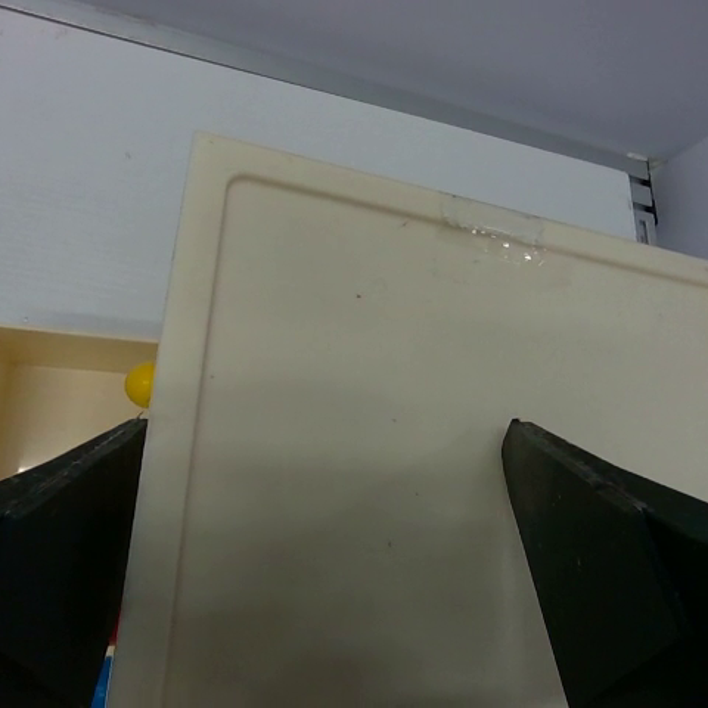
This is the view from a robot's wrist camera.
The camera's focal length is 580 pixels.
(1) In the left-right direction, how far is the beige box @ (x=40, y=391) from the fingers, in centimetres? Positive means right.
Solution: -16.4
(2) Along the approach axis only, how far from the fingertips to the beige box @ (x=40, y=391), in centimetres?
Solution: 11.7
